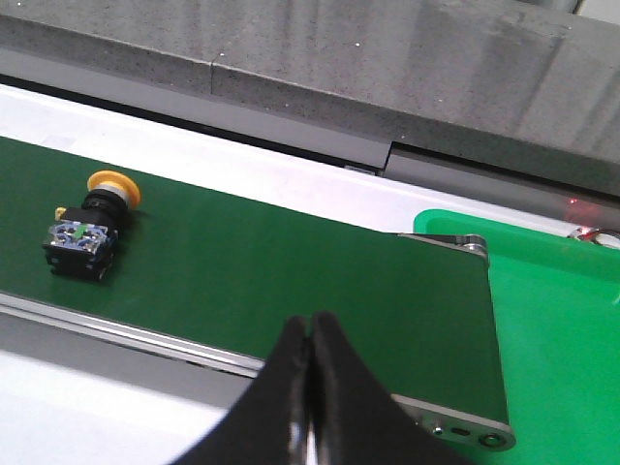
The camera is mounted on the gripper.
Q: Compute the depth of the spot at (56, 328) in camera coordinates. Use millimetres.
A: 306 mm
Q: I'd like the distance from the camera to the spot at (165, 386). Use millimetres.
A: 340 mm
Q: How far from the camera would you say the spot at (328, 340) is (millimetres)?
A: 96 mm
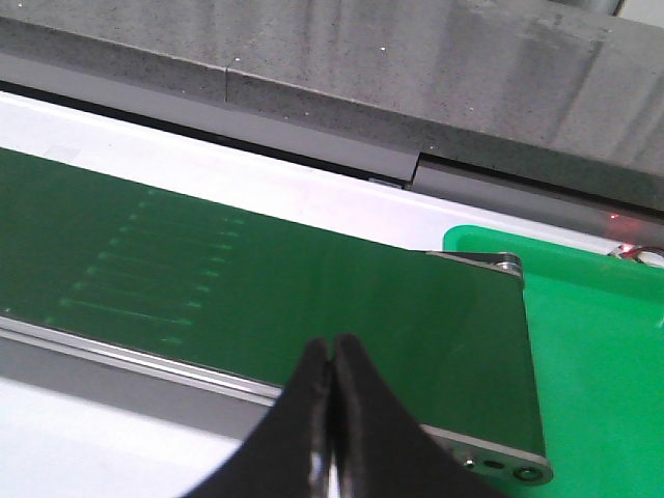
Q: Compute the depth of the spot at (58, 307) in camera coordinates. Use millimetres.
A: 310 mm
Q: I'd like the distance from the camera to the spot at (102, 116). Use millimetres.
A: 588 mm
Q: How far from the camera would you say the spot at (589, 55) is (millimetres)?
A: 772 mm
